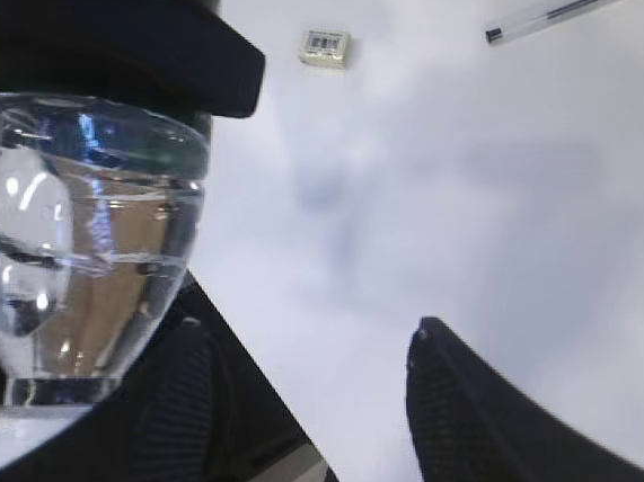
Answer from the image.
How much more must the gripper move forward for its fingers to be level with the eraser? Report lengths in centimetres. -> roughly 29.5 cm
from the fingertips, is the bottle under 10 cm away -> yes
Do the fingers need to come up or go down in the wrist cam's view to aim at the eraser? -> up
